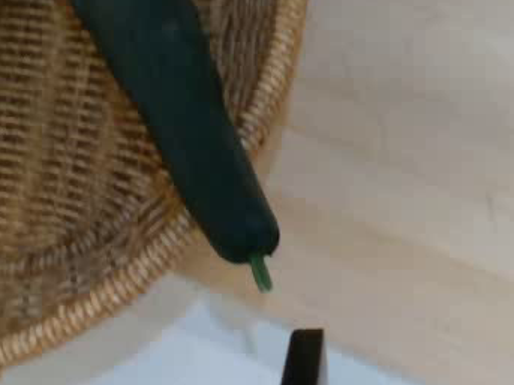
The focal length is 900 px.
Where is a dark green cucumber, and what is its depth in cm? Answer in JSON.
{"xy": [146, 33], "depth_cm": 27.4}
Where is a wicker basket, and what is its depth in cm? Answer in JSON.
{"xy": [39, 318], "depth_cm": 29.7}
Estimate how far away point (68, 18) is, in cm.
36.6
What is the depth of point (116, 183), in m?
0.354
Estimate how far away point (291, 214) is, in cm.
35.8
